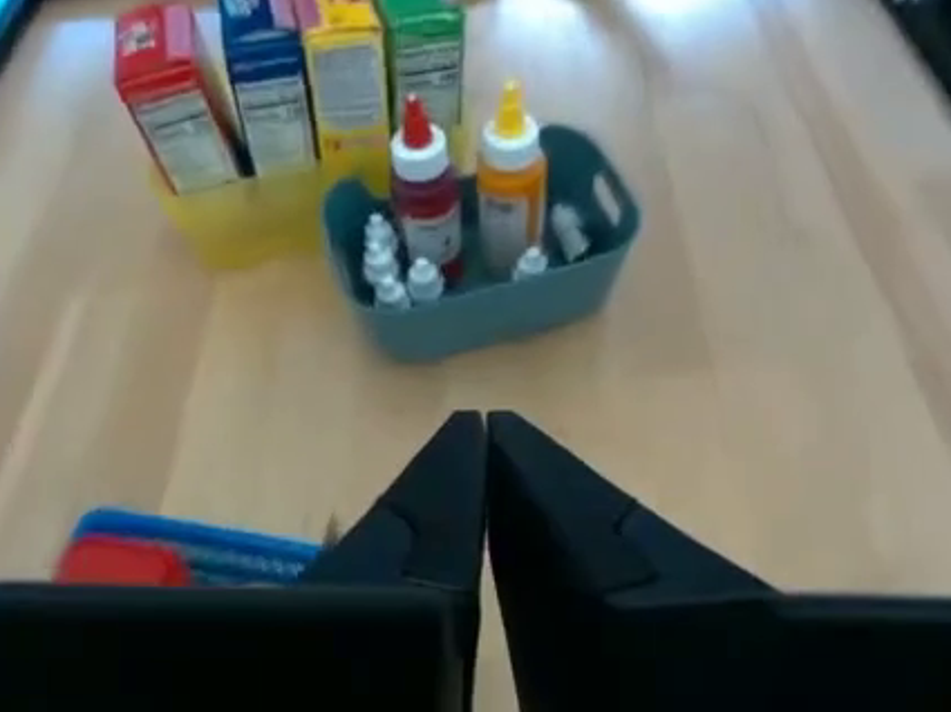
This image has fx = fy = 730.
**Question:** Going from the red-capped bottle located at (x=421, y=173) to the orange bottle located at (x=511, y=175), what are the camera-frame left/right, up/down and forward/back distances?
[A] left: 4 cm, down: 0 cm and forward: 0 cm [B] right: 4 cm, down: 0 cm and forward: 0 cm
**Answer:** [B]

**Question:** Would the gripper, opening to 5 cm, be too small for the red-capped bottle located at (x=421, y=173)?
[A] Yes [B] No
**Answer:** [B]

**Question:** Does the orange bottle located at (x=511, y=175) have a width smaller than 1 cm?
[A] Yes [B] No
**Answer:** [B]

